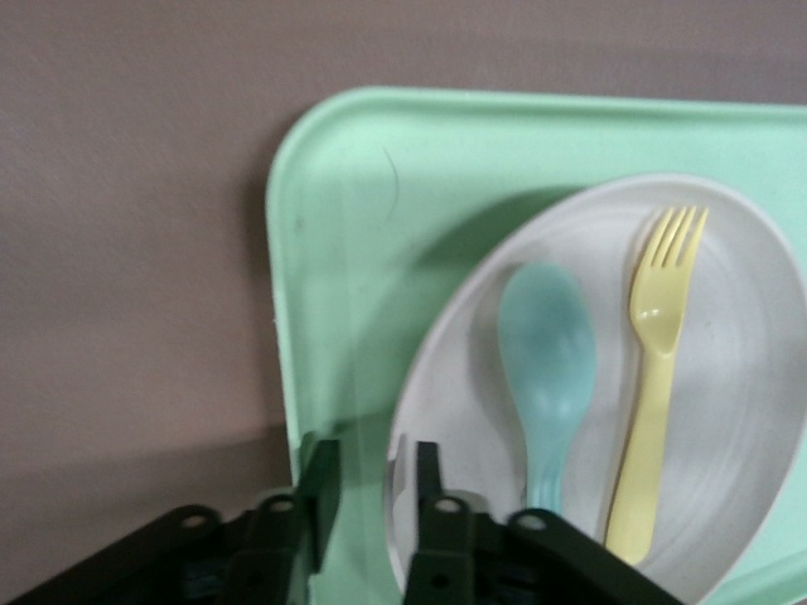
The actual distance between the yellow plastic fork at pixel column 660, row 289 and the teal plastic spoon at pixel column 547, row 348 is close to 4.9 centimeters.
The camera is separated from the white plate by 21.0 centimeters.
